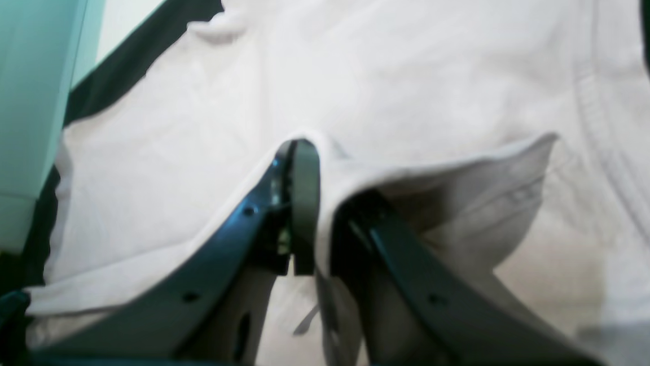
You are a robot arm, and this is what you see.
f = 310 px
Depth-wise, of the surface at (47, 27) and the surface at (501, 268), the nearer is the surface at (501, 268).
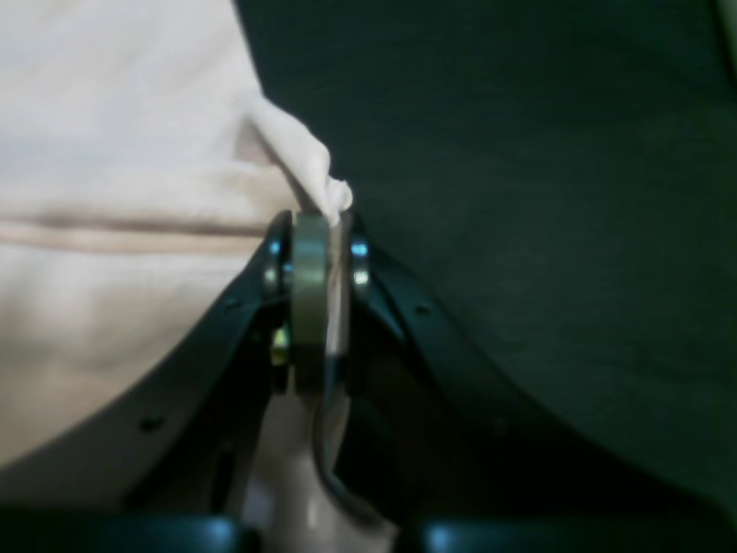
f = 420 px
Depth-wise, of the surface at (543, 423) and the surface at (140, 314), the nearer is the surface at (543, 423).
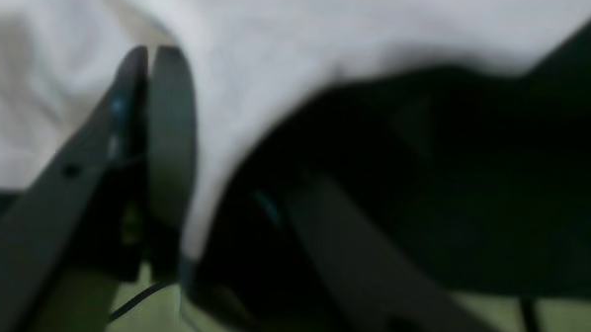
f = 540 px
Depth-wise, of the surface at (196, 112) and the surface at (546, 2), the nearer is the surface at (196, 112).
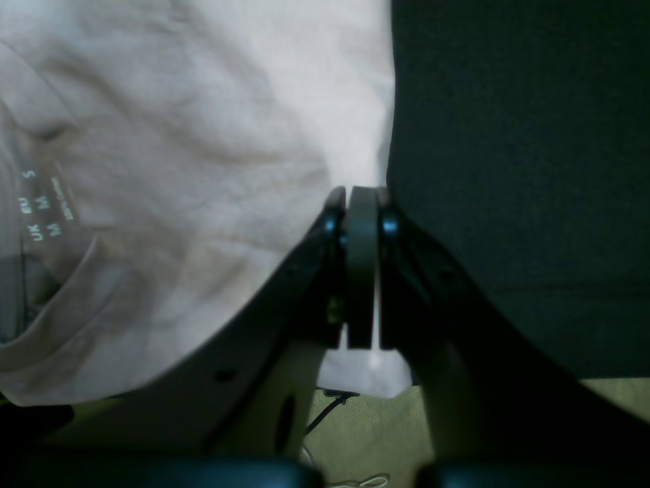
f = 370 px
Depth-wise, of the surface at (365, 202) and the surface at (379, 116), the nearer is the surface at (365, 202).
